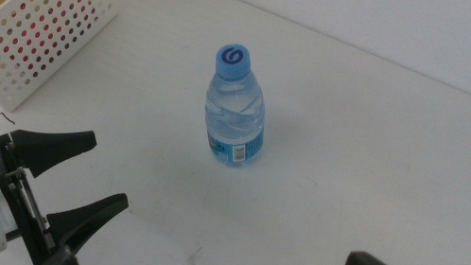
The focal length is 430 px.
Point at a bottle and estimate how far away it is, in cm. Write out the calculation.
Position in the image: (235, 95)
Edges: (205, 105), (263, 105)
Size in the image = 263 − 205 = 58 px
Actual size ≈ 6.0 cm
Depth = focal length × actual size ÷ size in the image = 430 × 6.0 ÷ 58 = 44.5 cm
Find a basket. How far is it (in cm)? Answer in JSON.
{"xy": [11, 50], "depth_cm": 54.3}
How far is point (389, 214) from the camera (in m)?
0.479
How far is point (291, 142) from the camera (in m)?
0.539
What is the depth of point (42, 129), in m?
0.590
